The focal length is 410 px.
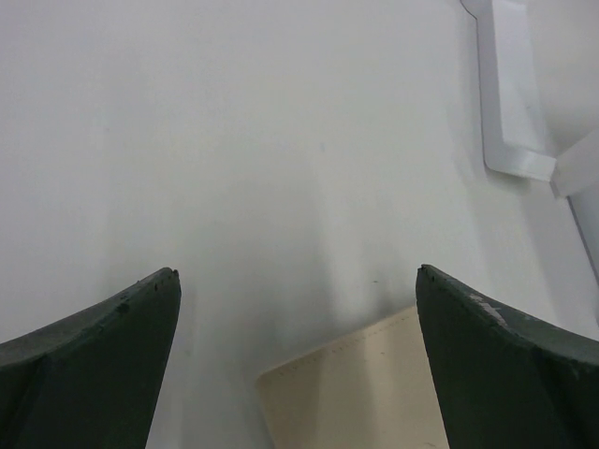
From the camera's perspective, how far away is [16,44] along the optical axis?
0.23 meters

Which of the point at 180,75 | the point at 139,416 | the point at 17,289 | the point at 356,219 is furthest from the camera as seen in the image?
the point at 180,75

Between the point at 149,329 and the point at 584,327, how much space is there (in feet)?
0.73

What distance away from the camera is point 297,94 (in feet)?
0.82

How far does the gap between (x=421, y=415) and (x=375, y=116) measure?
0.17m

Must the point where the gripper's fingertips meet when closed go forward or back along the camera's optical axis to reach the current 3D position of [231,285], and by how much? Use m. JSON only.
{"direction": "forward", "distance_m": 0.042}

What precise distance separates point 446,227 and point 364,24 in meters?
0.16

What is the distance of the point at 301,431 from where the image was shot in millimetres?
165

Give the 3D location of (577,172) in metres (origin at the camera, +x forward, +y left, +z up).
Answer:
(0.238, -0.166, 0.031)

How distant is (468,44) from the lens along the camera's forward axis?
300 mm

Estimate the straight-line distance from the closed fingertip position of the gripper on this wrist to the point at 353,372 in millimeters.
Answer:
64

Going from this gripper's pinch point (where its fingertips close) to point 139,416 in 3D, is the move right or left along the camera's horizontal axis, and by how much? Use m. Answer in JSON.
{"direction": "left", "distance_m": 0.043}

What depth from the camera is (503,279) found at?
0.717ft

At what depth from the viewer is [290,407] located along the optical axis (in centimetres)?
16.8

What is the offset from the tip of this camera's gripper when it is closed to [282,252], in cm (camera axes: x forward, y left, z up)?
(5.3, 0.8, 0.5)

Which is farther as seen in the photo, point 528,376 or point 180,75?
point 180,75

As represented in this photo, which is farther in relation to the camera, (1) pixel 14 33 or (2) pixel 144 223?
(1) pixel 14 33

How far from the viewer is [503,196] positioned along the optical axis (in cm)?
24.3

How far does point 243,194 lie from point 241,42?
111 mm

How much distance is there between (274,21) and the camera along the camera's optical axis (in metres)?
0.27

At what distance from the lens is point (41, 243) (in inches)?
7.22

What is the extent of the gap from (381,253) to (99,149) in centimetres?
15.6

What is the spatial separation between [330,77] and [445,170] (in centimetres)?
9.4

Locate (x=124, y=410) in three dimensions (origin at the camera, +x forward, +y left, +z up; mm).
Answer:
(102, 44, -47)

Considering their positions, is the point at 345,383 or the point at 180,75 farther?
the point at 180,75

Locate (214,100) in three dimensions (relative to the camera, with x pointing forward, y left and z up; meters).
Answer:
(0.235, 0.049, 0.072)

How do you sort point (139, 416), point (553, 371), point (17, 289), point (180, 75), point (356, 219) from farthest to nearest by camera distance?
point (180, 75) > point (356, 219) > point (17, 289) > point (139, 416) > point (553, 371)
